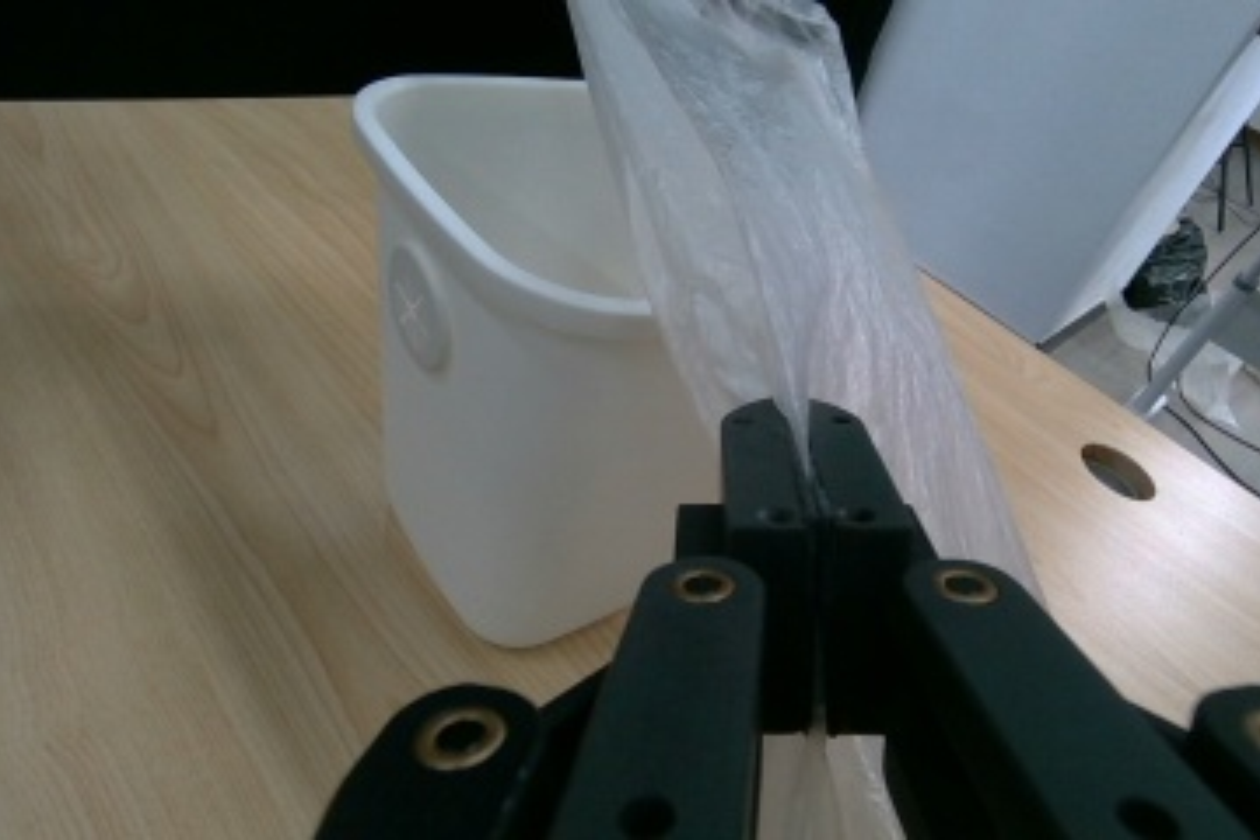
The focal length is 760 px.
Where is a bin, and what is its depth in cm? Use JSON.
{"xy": [488, 474], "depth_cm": 20.8}
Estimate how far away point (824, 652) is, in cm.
8.1
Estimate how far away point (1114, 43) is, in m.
1.549
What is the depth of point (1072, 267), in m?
1.790
